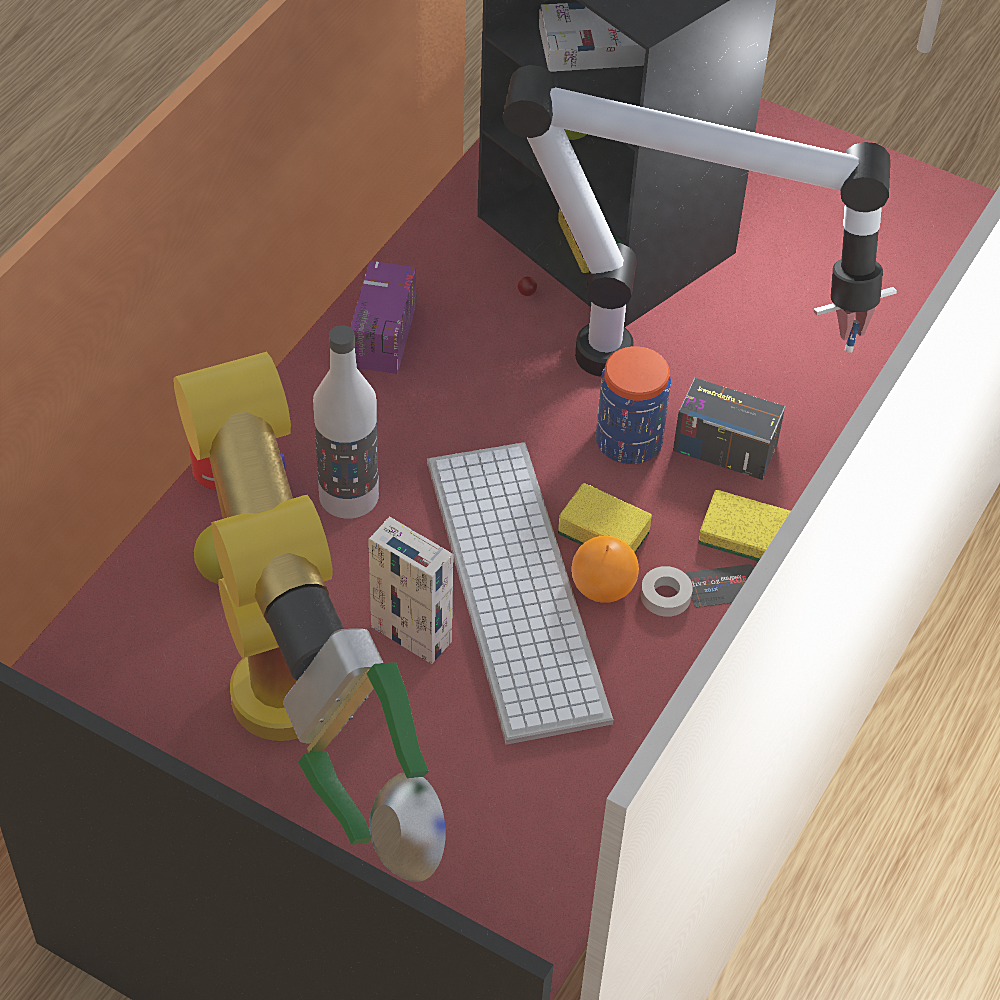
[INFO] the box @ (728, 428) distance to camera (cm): 272
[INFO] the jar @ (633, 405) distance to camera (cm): 268
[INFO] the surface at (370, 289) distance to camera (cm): 286
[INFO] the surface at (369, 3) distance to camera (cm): 313
